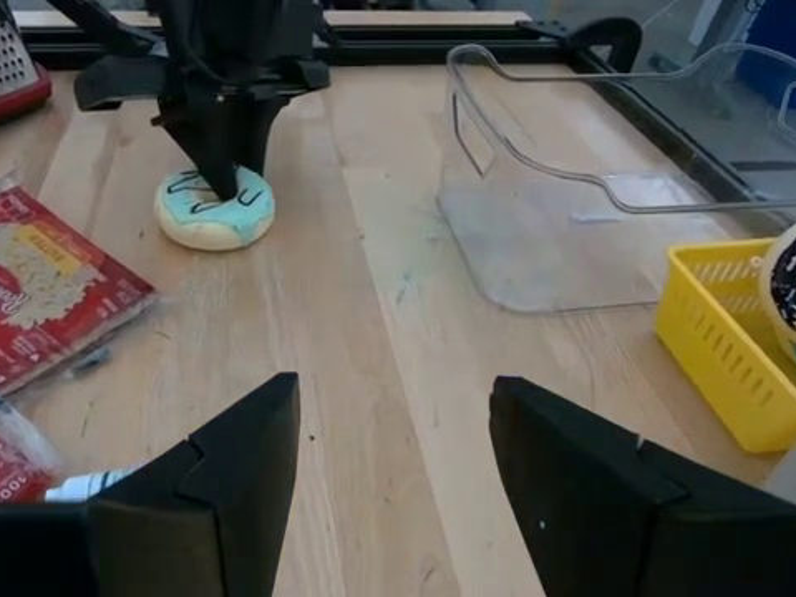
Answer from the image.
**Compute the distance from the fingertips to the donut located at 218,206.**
About 28 centimetres from the donut located at 218,206.

